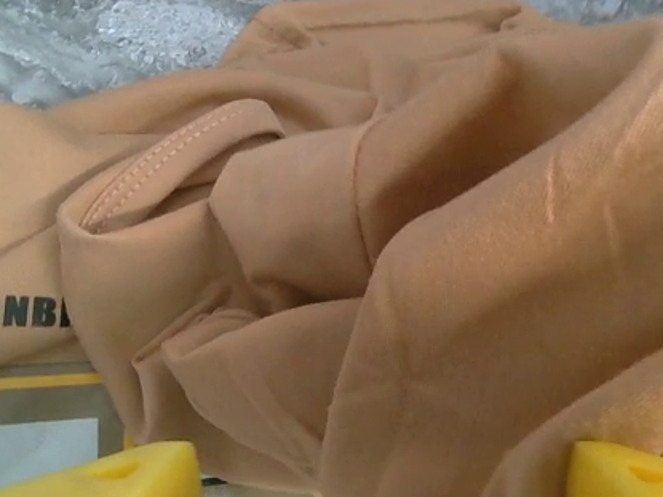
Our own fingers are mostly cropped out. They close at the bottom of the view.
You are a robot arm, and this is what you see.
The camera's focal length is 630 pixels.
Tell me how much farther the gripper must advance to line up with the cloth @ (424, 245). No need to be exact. roughly 2 centimetres
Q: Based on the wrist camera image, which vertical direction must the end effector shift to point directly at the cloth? up
